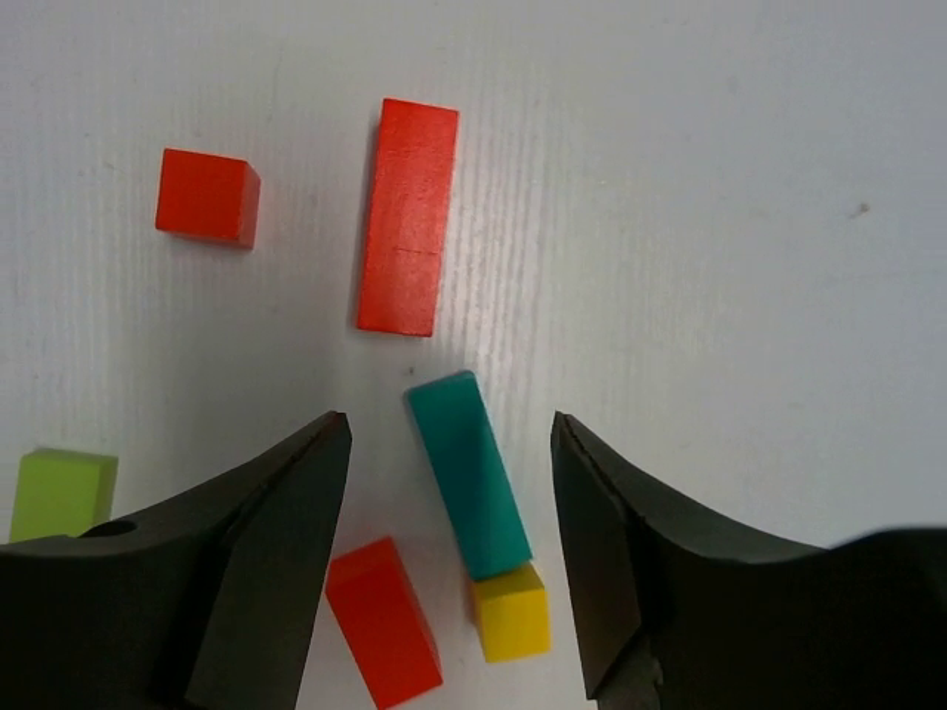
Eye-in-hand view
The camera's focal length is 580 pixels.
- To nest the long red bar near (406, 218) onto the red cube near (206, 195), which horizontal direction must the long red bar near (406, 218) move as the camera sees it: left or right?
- Left
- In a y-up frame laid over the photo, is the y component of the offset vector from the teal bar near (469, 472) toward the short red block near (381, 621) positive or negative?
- Negative
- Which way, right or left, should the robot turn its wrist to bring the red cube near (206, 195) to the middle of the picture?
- Left
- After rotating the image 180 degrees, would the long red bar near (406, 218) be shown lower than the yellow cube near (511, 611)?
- Yes
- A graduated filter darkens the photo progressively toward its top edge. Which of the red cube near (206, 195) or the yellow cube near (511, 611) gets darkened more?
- The red cube
